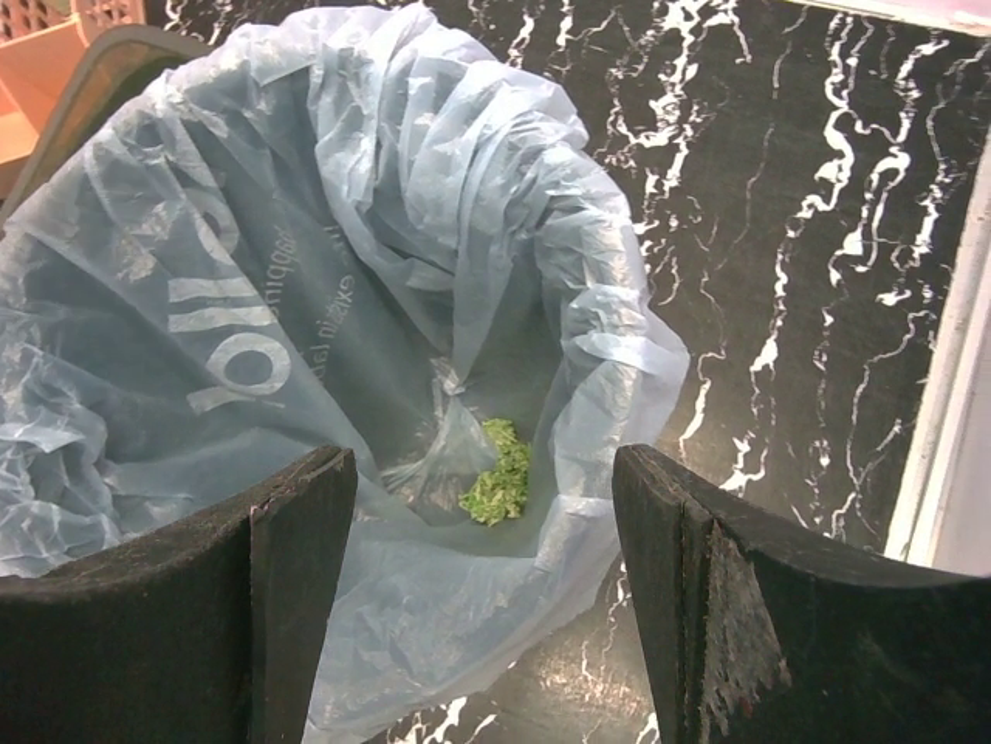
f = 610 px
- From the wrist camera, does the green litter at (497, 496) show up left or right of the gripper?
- Right.
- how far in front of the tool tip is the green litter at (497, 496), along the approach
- Approx. 129 mm.
